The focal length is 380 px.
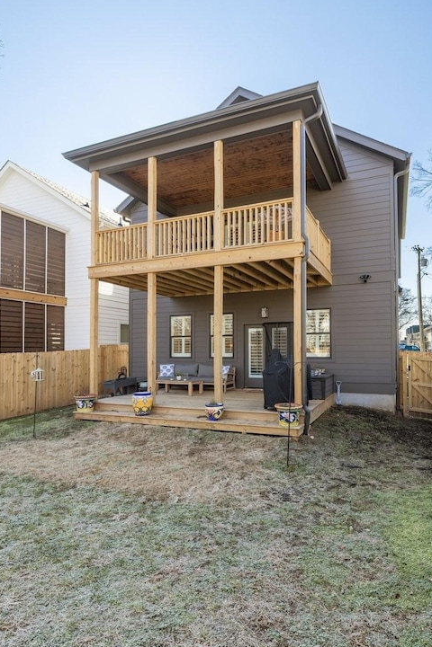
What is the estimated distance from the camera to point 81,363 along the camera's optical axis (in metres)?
11.5

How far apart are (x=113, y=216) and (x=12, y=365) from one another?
13.0 m

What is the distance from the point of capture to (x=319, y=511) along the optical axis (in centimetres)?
398

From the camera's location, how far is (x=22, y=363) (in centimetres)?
965

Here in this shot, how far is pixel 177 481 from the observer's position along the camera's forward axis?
498 cm

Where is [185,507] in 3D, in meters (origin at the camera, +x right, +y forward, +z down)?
(-0.31, 4.19, 1.97)

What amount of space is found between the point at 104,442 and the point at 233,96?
981 cm

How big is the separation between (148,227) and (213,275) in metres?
1.83

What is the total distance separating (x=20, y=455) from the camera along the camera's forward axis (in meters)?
6.37

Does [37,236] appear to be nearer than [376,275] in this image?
No

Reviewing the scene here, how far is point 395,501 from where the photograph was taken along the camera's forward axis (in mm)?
4189

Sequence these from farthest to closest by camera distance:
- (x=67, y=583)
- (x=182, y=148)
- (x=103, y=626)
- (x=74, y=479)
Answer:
1. (x=182, y=148)
2. (x=74, y=479)
3. (x=67, y=583)
4. (x=103, y=626)

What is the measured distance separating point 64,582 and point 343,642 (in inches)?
76.8

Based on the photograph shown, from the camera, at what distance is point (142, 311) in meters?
12.7

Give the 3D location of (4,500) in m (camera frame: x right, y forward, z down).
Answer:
(-2.39, 4.58, 2.01)

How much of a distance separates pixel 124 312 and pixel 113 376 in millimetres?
5025

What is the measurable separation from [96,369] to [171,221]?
3.76 m

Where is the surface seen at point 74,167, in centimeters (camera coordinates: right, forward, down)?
(-360, 1006, -401)

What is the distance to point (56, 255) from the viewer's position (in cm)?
1609

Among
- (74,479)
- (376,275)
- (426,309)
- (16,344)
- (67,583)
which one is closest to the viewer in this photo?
(67,583)

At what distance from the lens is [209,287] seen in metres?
10.9

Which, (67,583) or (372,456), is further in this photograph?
(372,456)

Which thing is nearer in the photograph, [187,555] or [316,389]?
[187,555]
